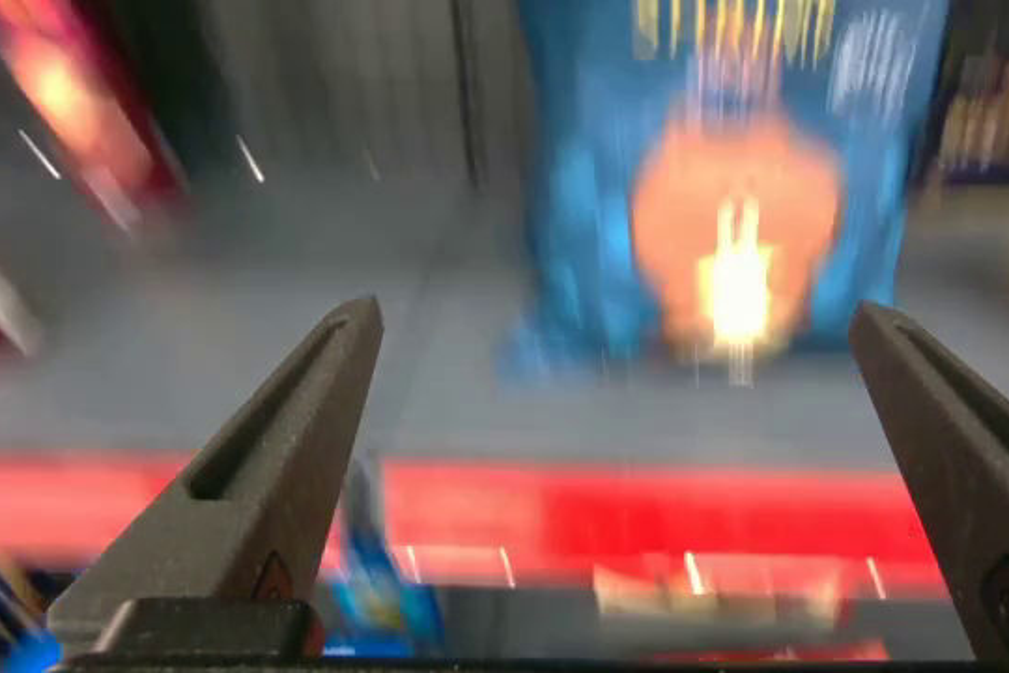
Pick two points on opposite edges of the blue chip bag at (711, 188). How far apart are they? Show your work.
Physical size ≈ 17.0 cm
Opposite edges: (533, 188), (905, 188)
Apparent size = 905 − 533 = 372 px
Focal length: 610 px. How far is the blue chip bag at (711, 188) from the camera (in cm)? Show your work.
Distance = focal length × physical size / apparent size = 610 × 17.0 / 372 = 27.9 cm
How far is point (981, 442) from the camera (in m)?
0.086
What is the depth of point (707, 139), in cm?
27.5
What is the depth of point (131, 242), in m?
0.412
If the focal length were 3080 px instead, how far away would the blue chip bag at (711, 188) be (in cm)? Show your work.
Distance = focal length × physical size / apparent size = 3080 × 17.0 / 372 = 140.8 cm
